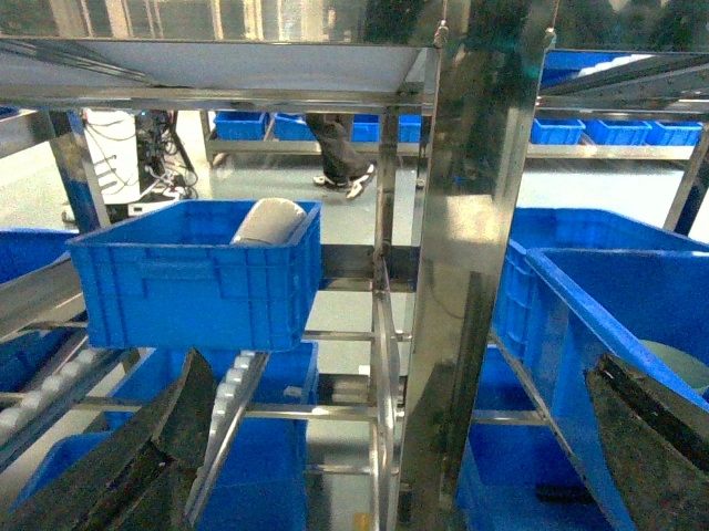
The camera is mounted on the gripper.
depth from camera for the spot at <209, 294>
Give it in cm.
Maybe 61.7 cm.
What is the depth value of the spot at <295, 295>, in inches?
The depth is 26.1 in.
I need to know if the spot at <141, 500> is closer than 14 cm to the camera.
yes
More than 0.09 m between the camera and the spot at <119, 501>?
no
